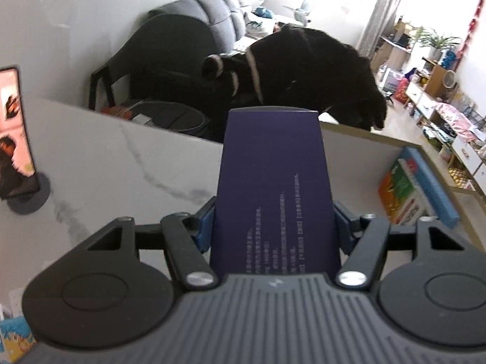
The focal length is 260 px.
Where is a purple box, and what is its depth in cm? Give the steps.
Location: (275, 213)
Edges: (217, 192), (330, 193)
Size in pixels = √((330 − 217)² + (193 − 192)²) = 113 px
Actual size ≈ 5.4 cm
Depth = focal length × actual size / size in pixels = 260 × 5.4 / 113 = 12.4 cm
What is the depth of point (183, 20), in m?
0.87
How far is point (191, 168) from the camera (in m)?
0.39
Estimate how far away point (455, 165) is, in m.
2.08
